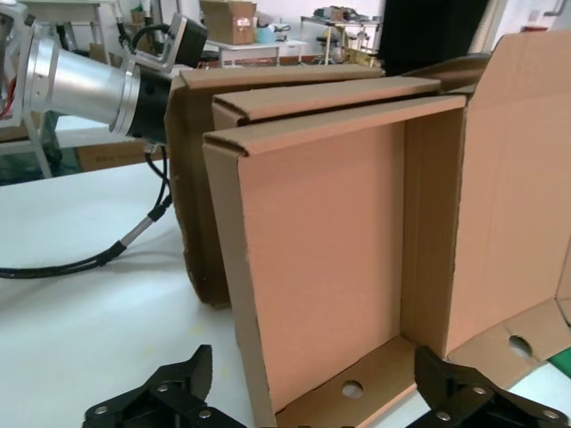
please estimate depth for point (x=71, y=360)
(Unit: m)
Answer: 0.326
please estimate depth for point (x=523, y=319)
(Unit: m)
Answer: 0.384
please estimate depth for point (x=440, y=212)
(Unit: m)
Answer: 0.285
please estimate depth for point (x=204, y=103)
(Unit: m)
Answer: 0.287
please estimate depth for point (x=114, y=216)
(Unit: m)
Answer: 0.535
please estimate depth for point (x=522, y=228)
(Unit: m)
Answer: 0.336
